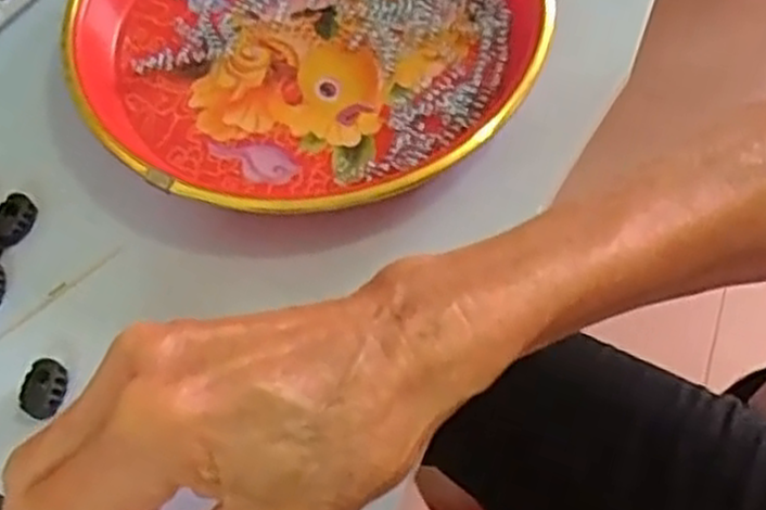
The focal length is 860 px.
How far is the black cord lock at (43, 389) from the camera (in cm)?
32.9
